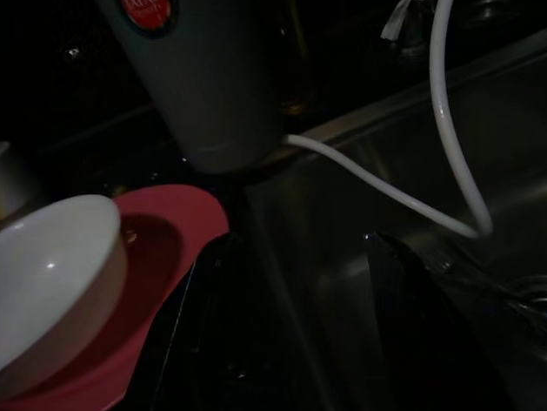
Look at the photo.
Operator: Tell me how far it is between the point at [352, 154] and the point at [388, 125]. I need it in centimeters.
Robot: Roughly 4.9 centimeters.
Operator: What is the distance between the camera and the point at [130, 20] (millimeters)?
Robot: That's 275 millimeters.
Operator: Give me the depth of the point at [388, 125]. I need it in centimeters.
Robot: The depth is 38.2 centimeters.
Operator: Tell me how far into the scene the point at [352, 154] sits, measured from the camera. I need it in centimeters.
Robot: 38.7 centimeters from the camera.
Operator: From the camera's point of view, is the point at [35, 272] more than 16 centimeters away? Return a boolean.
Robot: true
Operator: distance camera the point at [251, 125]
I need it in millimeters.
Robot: It's roughly 330 millimeters from the lens.
